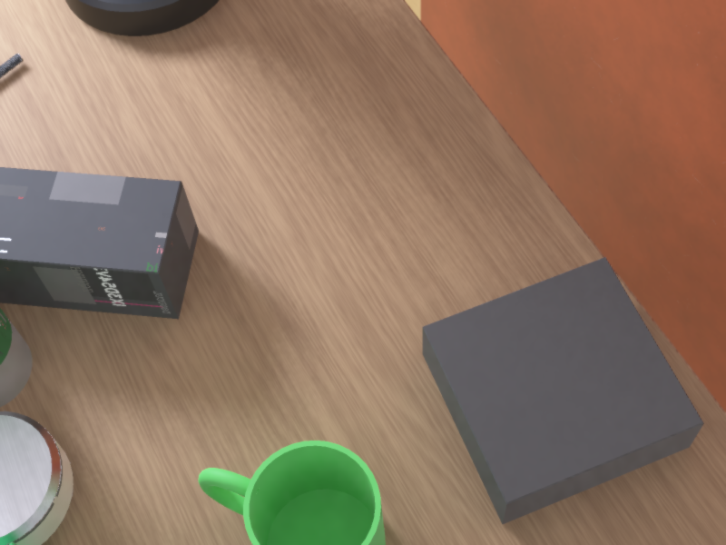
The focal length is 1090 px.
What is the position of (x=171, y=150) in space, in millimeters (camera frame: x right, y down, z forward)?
(-138, -88, 786)

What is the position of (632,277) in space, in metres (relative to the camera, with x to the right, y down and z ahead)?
(0.313, 0.006, 1.263)

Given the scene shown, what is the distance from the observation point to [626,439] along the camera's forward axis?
62.0cm

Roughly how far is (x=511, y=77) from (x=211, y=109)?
1.970ft

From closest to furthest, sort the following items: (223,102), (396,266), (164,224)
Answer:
1. (164,224)
2. (396,266)
3. (223,102)

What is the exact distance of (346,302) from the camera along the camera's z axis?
719 mm

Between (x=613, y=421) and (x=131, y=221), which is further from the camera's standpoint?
(x=131, y=221)

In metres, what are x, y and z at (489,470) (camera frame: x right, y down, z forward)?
(0.072, 0.113, 0.619)

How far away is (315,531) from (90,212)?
24.4 cm

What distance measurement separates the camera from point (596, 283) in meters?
0.67

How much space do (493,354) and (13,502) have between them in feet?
0.96

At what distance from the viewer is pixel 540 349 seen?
0.65m

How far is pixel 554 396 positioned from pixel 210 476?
20.3cm

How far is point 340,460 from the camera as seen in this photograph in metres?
0.60

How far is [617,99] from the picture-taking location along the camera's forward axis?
3.616 ft

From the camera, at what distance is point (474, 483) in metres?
0.65

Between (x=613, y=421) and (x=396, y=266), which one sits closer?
(x=613, y=421)

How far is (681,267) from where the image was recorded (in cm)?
114.4

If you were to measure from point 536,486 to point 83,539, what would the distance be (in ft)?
0.89

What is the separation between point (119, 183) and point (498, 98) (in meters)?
0.78

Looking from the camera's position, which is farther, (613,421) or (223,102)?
(223,102)

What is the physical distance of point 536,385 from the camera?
639mm

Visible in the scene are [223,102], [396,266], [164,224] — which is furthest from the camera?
[223,102]
